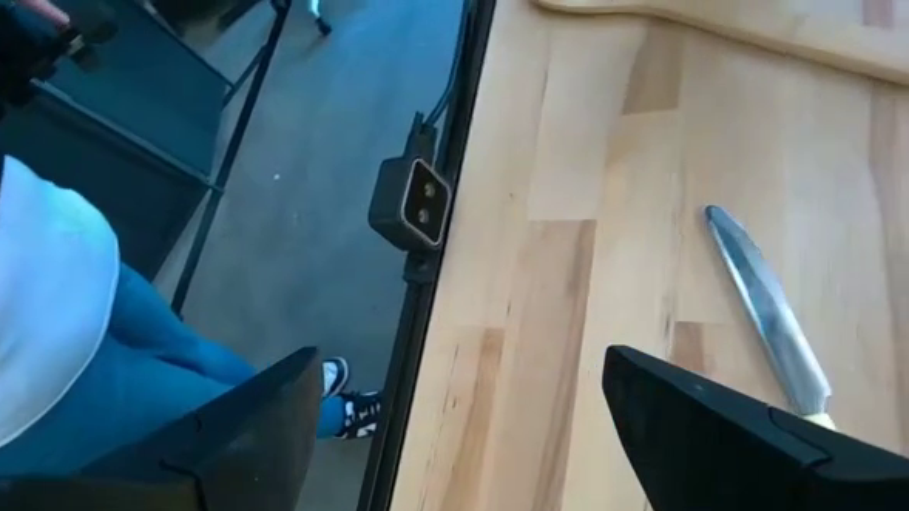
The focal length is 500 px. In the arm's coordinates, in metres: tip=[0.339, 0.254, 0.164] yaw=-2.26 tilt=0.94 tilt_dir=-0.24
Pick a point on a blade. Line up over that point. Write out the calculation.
Blade: at (763, 323)
Going straight down, the gripper lands at: (626, 452)
Offset right in the image ≈ 0.070 m
Offset up in the image ≈ 0.052 m
Image right, in the arm's axes = (cos(yaw), sin(yaw)) = (cos(-2.26), sin(-2.26)) = (-0.636, -0.772)
Image up, in the arm's axes = (-sin(yaw), cos(yaw)) = (0.772, -0.636)
Move = offset right × image right + offset up × image up = 0.070 × (-0.636, -0.772) + 0.052 × (0.772, -0.636) = (-0.004, -0.087) m
Target = tip + move = (0.339, 0.254) + (-0.004, -0.087) = (0.335, 0.167) m
Distance to move = √((-0.004)² + (-0.087)²) = 0.087 m
Lined up to begin with (within 0.02 m)? 0.087 ≥ 0.02, so no
